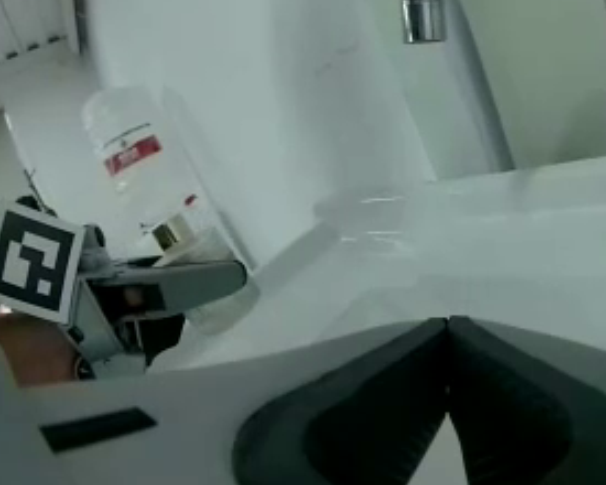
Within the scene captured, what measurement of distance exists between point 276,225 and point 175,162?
0.552 m

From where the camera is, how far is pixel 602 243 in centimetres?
19.2

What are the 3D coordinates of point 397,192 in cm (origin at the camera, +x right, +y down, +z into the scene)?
(12.2, -6.3, 43.0)

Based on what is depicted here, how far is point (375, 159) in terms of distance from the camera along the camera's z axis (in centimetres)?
44.0

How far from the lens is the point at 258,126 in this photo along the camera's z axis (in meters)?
0.682

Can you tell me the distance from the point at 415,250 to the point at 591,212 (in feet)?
0.634

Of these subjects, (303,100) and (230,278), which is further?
(303,100)

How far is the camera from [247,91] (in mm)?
643

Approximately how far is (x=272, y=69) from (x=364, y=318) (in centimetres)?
42.6

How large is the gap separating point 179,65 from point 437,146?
85.5cm

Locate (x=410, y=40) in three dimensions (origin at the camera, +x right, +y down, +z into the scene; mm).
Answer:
(46, -97, 136)

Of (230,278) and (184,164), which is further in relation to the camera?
(184,164)

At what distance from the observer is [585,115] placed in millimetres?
283

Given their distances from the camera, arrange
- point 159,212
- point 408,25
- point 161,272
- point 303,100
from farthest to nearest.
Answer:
point 159,212
point 303,100
point 161,272
point 408,25

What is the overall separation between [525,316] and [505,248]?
3.14 inches

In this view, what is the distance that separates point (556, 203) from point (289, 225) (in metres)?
0.642

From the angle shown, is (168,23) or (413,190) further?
(168,23)

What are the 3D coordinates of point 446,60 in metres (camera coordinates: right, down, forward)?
(0.171, -0.232, 0.357)

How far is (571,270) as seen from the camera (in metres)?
0.202

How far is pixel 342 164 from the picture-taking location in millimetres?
512

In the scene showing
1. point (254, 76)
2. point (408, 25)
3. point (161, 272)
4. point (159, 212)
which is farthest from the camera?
point (159, 212)

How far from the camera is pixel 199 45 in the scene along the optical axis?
0.740m

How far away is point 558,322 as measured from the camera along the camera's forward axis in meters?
0.192
